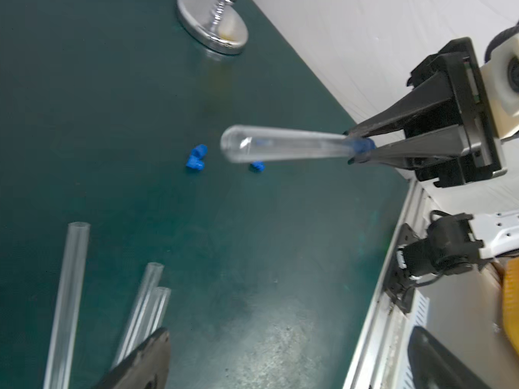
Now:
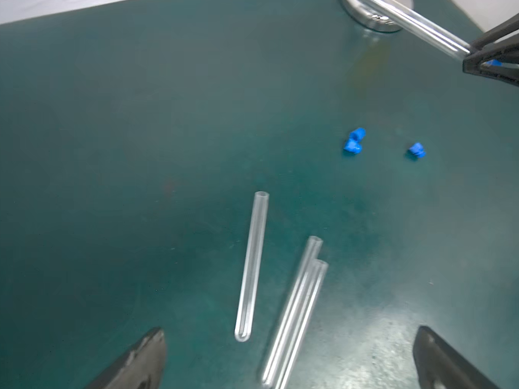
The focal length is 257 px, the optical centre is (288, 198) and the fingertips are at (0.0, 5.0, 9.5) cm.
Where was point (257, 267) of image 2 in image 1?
[75, 314]
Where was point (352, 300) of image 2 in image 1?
[200, 320]
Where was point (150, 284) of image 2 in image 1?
out of view
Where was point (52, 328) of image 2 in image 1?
out of view
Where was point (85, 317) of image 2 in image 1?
out of view
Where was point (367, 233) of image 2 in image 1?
[214, 248]
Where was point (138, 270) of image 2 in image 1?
out of view
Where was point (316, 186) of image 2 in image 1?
[155, 207]
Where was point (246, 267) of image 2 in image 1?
[57, 319]
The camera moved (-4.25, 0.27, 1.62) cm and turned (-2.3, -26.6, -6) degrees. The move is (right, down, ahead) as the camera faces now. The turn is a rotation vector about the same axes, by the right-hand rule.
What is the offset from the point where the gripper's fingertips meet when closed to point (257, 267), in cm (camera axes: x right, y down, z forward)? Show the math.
Match in image 1: (75, 314)
Lens distortion: small
With the camera's turn undone = (75, 314) rotated by (2.3, 26.6, 6) degrees = (222, 266)
Shift in x = 222 - 257 = -35 px
Pixels from centre = 222 - 288 = -66 px
Depth = (focal length * move right - pixels from centre * move ahead) / shift = (257 * (-4.25) - (-66) * 1.62) / (-35) = (-1092.25 - (-106.92)) / (-35) = -985.33 / (-35) = 28.2 cm
Right of the camera ~ -3.4 cm
Down from the camera ~ 7.0 cm
Offset = (right, down, depth) - fingertips = (-3.4, 7.0, 28.2) - (0.0, 5.0, 9.5) = (-3.4, 2.0, 18.7) cm
Between the fingers? no
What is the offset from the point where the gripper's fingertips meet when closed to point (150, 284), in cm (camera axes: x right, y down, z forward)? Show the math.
Match in image 1: out of view, so can't triangulate
Depth ~ 26.3 cm
Right of the camera ~ -14.2 cm
Down from the camera ~ 8.3 cm
Offset = (right, down, depth) - fingertips = (-14.2, 8.3, 26.3) - (0.0, 5.0, 9.5) = (-14.2, 3.3, 16.8) cm
Between the fingers? no
